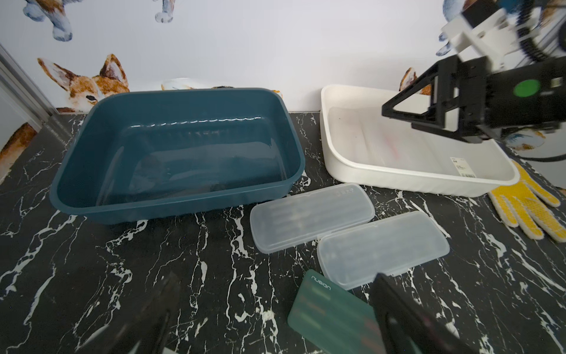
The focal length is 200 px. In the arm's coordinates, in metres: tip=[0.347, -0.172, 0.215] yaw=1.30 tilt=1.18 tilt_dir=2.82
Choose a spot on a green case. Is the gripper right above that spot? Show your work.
Green case: pixel (331, 317)
Going straight down, the gripper lands at: (257, 326)
Error right in the image ≈ 0.089 m
Error up in the image ≈ 0.006 m
Image right, in the arm's axes = (cos(yaw), sin(yaw)) = (cos(1.30), sin(1.30)) = (0.267, 0.964)
Image up, in the arm's axes = (-sin(yaw), cos(yaw)) = (-0.964, 0.267)
Move = error right × image right + error up × image up = 0.089 × (0.267, 0.964) + 0.006 × (-0.964, 0.267) = (0.018, 0.087) m
Target = tip + move = (0.347, -0.172) + (0.018, 0.087) = (0.365, -0.085) m
Distance to move = √(0.018² + 0.087²) = 0.089 m
Lined up (within 0.02 m)? 0.089 ≥ 0.02, so no
